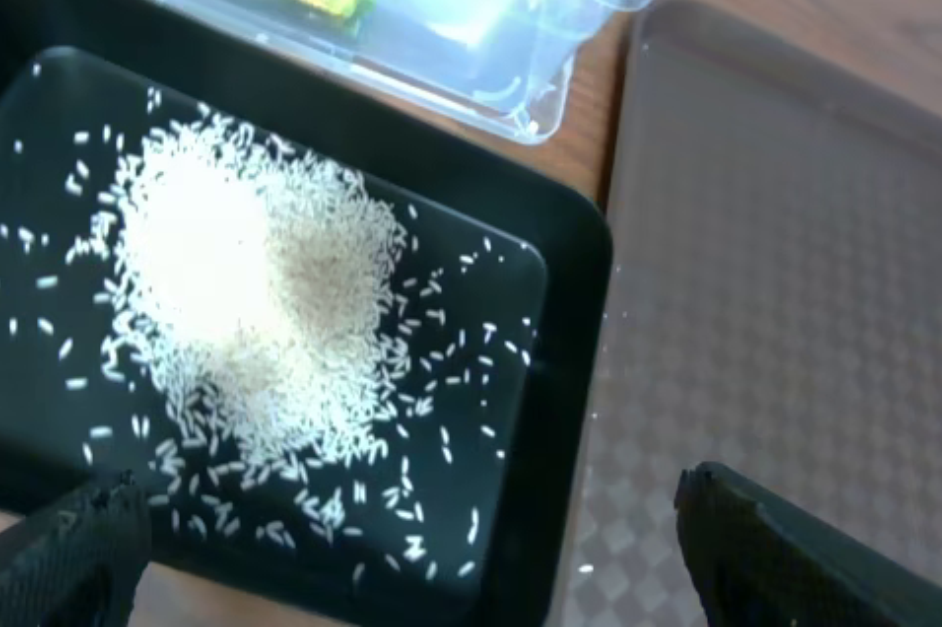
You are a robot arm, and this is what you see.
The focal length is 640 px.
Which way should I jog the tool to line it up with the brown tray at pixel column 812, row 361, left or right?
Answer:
Right, that's it.
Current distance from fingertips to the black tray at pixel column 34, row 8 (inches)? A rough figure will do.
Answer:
It's 10 inches.
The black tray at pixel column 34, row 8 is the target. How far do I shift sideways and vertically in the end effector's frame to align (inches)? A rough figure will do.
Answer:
Shift 6 inches to the left and 2 inches up.
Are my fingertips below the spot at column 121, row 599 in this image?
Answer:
No.
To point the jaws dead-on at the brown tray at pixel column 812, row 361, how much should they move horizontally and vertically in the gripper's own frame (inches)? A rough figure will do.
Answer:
The in-plane displacement from the gripper axis to the brown tray at pixel column 812, row 361 amounts to 8 inches to the right and 5 inches down.
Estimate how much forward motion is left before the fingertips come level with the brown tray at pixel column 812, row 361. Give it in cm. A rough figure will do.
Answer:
I'd say 21 centimetres.
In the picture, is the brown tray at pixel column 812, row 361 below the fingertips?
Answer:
No.
